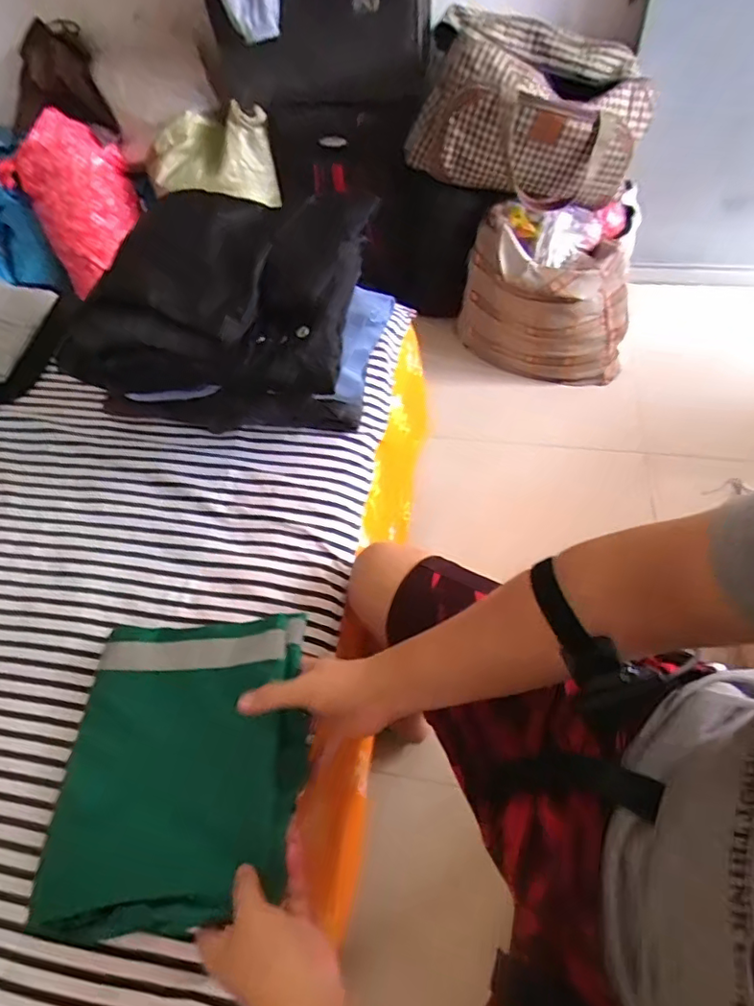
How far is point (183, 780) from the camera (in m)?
0.526
